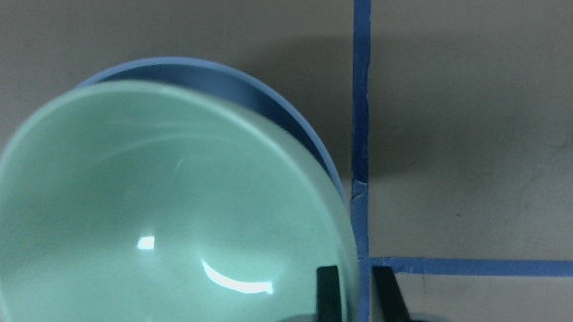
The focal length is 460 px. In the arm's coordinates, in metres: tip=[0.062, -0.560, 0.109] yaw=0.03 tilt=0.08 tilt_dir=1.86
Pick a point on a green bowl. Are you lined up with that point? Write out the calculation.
Green bowl: pixel (170, 223)
Where the gripper would land: (353, 284)
Error right in the image ≈ -0.090 m
Error up in the image ≈ 0.010 m
Image right, in the arm's axes = (cos(yaw), sin(yaw)) = (cos(0.03), sin(0.03)) = (1.000, 0.030)
Image up, in the arm's axes = (-sin(yaw), cos(yaw)) = (-0.030, 1.000)
Move = error right × image right + error up × image up = -0.090 × (1.000, 0.030) + 0.010 × (-0.030, 1.000) = (-0.090, 0.007) m
Goal = tip + move = (0.062, -0.560) + (-0.090, 0.007) = (-0.028, -0.553) m
Distance to move = √((-0.090)² + 0.007²) = 0.090 m
Lined up (within 0.02 m)? 0.090 ≥ 0.02, so no
